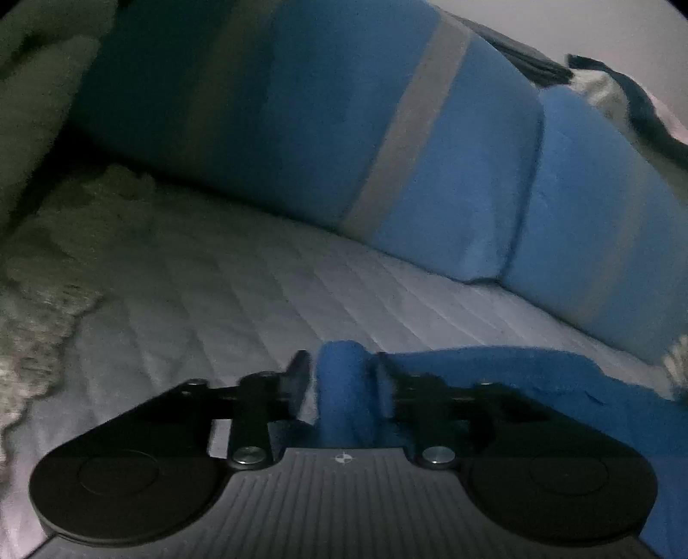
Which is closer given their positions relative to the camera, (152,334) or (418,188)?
(152,334)

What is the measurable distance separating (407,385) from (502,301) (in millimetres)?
356

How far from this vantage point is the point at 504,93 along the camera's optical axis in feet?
1.01

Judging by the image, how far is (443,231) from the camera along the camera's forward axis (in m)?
0.36

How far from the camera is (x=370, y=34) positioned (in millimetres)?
258

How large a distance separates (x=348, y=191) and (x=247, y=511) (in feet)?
1.06

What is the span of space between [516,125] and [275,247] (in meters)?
0.33

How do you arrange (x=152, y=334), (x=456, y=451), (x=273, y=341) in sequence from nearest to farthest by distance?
(x=456, y=451) → (x=152, y=334) → (x=273, y=341)

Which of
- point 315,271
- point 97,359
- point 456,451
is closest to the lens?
point 456,451

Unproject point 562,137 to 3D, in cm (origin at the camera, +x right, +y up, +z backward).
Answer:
(30.2, 21.3, -32.9)

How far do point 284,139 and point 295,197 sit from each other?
66 millimetres

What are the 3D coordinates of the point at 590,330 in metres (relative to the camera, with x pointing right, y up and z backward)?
(0.423, -0.066, -0.428)

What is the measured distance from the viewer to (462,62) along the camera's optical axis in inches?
11.18

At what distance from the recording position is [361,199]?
338mm

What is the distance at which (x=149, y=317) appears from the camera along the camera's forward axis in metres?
0.21

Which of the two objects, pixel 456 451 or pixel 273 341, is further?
pixel 273 341

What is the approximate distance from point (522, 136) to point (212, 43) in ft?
1.26

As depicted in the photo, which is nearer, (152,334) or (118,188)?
(152,334)

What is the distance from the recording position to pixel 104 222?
237 mm

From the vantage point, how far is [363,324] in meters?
0.28

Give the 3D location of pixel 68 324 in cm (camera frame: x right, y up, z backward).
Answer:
(-19.8, -2.4, -16.6)

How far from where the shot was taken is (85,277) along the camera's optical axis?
19.8 centimetres

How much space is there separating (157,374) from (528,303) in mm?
469
